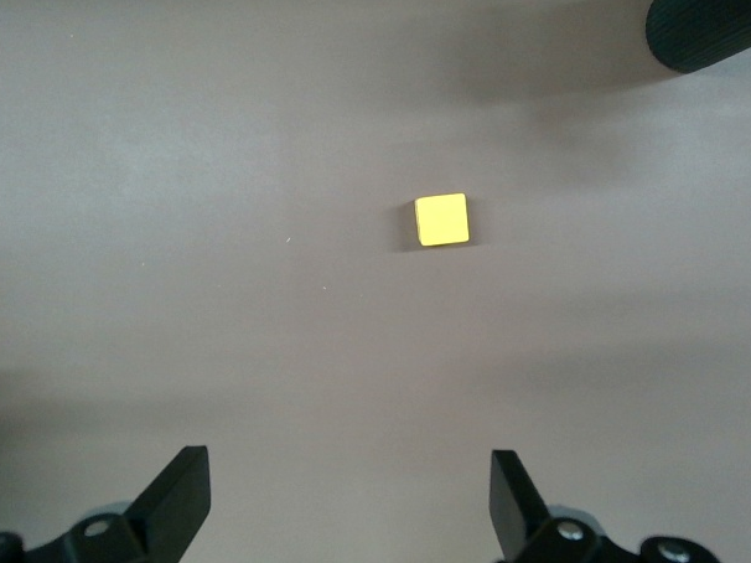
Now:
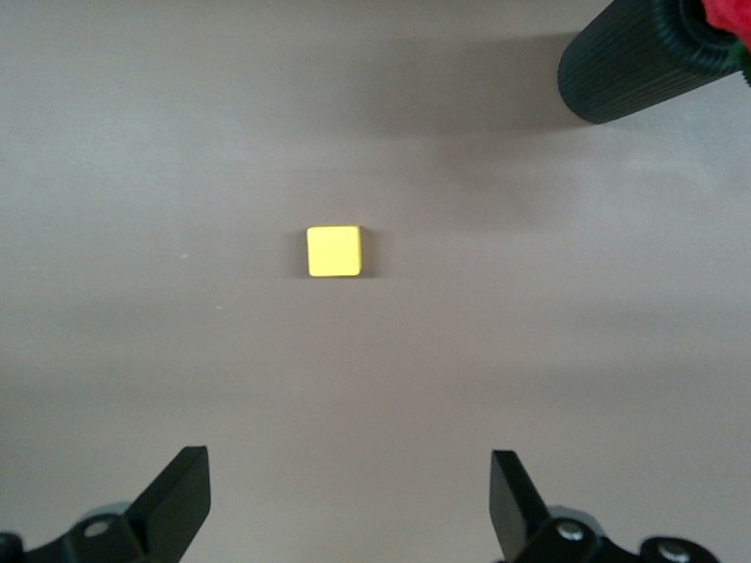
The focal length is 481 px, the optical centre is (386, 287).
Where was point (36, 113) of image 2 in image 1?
[138, 113]
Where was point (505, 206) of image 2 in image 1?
[599, 163]
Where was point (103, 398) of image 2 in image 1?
[216, 386]
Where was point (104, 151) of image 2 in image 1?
[205, 144]
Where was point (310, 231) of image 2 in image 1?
[418, 201]
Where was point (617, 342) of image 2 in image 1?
[717, 288]
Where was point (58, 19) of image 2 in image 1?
[156, 19]
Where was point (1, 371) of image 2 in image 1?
[118, 368]
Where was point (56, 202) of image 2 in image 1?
[161, 198]
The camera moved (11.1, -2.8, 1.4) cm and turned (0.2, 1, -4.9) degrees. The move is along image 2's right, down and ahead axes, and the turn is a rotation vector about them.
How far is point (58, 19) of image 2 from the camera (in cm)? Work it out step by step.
Match in image 1: (156, 19)
Lens distortion: small
Corrected for the turn = (156, 19) rotated by (-0.2, -1, 4.9) degrees = (170, 0)
Parallax in x = 170 − 58 = 112 px
Pixels from centre = 170 − 386 = -216 px
Depth = (focal length × move right − pixels from centre × move ahead) / parallax = (481 × 11.1 − (-216) × 1.4) / 112 = (5339.1 − (-302.4)) / 112 = 5641.5 / 112 = 50.4 cm
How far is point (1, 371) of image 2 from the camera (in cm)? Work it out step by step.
Match in image 1: (118, 368)
Lens distortion: small
Corrected for the turn = (118, 368) rotated by (-0.2, -1, 4.9) degrees = (101, 347)
Parallax in x = 101 − 1 = 100 px
Pixels from centre = 101 − 386 = -285 px
Depth = (focal length × move right − pixels from centre × move ahead) / parallax = (481 × 11.1 − (-285) × 1.4) / 100 = (5339.1 − (-399)) / 100 = 5738.1 / 100 = 57.4 cm
